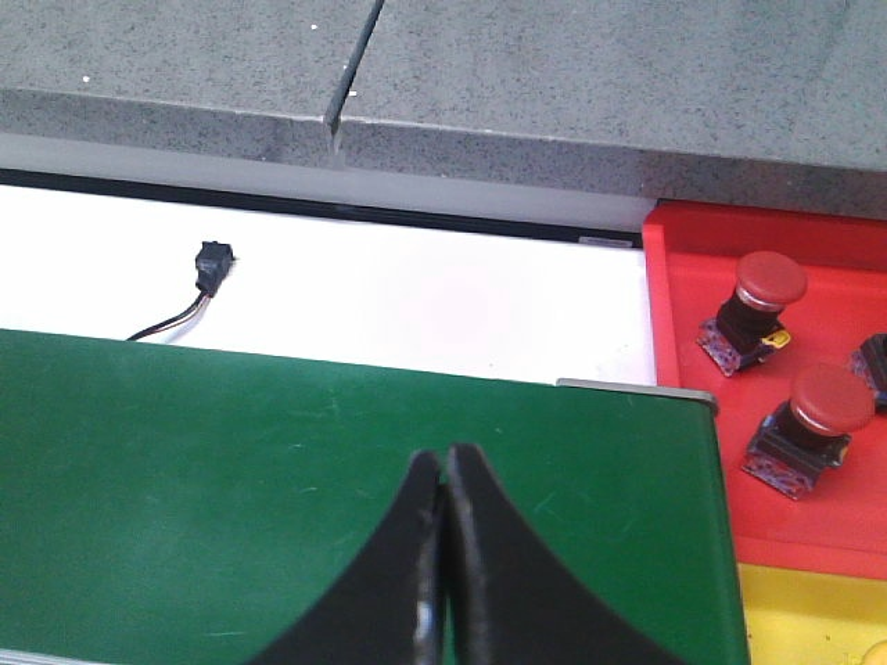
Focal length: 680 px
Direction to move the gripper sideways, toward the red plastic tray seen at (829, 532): right.
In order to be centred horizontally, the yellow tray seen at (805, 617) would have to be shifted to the left.
